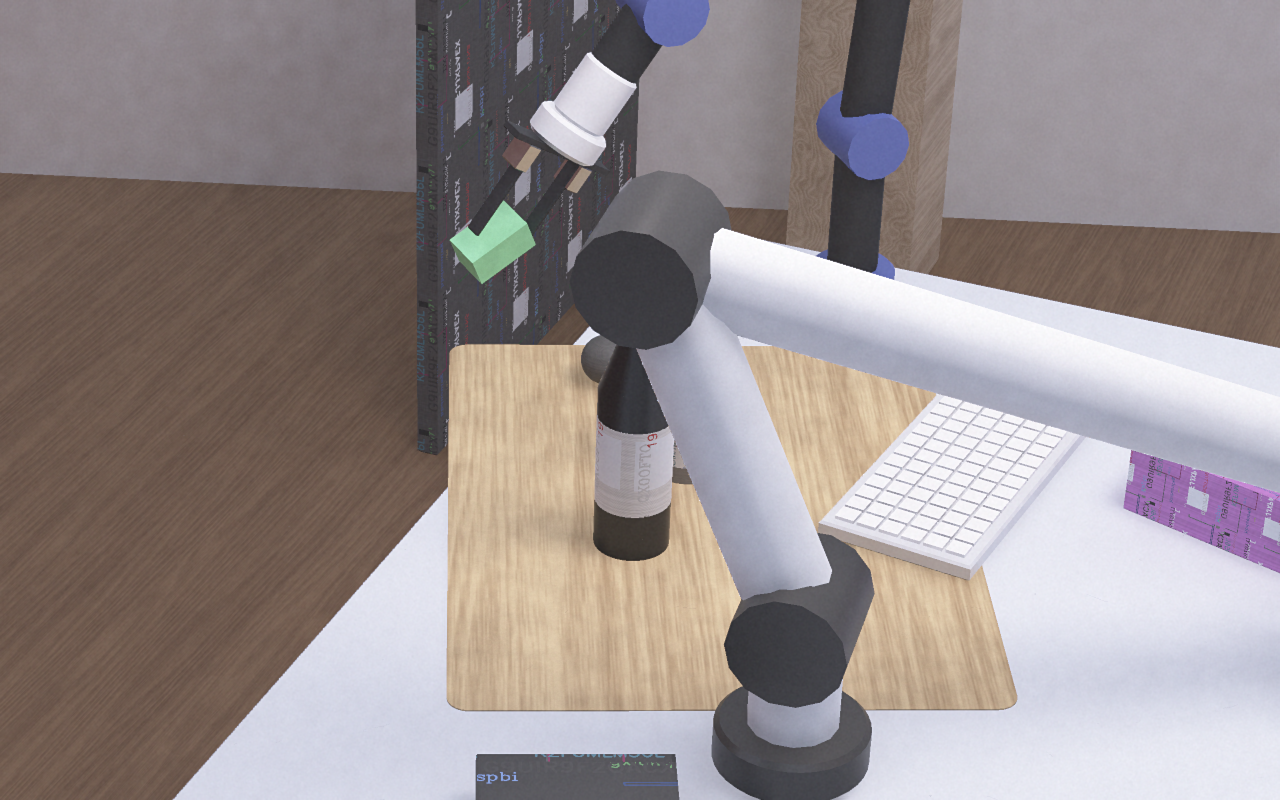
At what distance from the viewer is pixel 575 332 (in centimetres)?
460.8

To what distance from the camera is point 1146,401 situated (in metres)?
2.052

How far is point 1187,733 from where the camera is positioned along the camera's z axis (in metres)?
2.170

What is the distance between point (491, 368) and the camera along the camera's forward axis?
102.13 inches

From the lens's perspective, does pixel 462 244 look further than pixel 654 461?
Yes

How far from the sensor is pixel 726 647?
2.037 meters

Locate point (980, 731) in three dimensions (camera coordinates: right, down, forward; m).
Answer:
(0.245, 0.239, 2.163)

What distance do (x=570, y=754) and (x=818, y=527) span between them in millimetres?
392

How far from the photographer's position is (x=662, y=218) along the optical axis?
75.63 inches

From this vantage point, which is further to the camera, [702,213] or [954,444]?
[954,444]

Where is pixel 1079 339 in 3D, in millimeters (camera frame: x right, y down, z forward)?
(301, -41, 2055)

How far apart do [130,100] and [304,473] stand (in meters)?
1.002

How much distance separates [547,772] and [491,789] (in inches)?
1.68

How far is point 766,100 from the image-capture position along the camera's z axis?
192.89 inches

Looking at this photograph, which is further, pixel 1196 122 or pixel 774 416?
pixel 1196 122

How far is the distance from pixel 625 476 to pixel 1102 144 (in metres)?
2.767

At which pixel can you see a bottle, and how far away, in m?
(631,463), 2.294 m

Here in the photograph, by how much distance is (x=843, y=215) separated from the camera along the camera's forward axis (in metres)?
2.667
